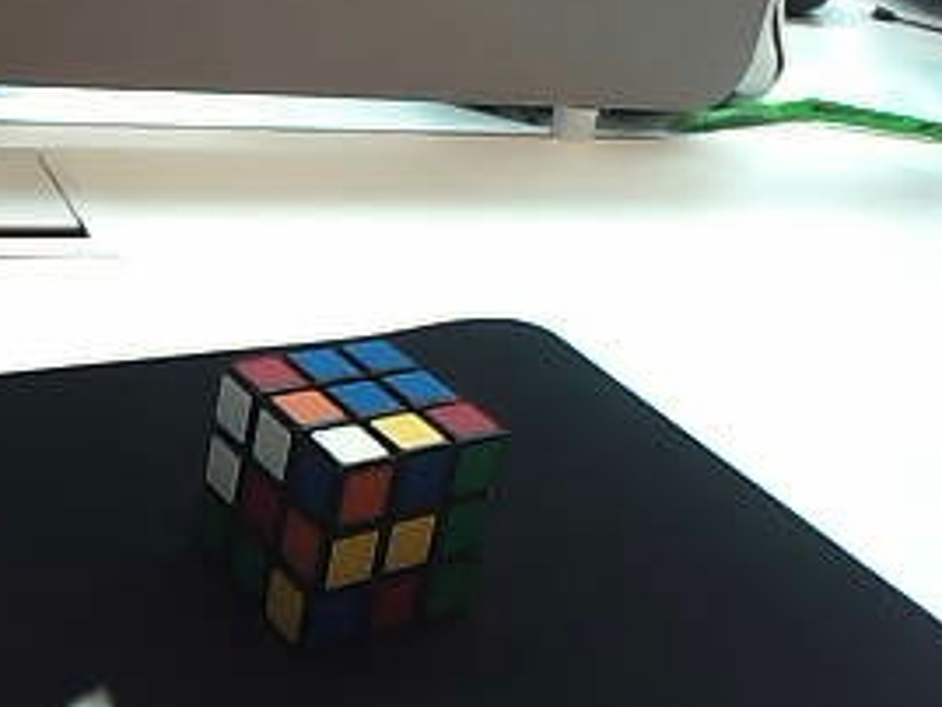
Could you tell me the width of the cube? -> 3.1 in
